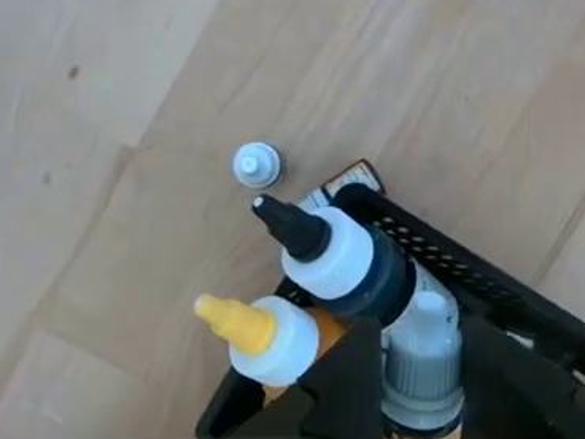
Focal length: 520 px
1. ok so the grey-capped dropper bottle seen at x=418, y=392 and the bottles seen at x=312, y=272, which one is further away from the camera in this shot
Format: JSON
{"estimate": "bottles"}
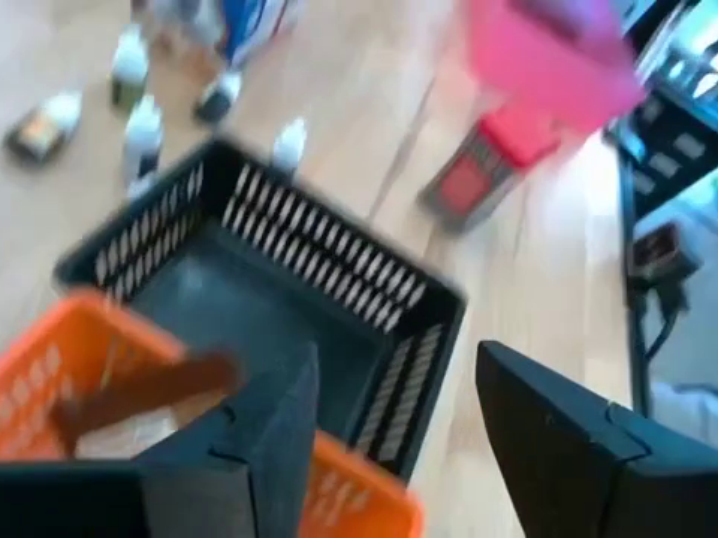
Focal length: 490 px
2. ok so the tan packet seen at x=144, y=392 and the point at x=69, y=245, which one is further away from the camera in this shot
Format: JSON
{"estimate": "point at x=69, y=245"}
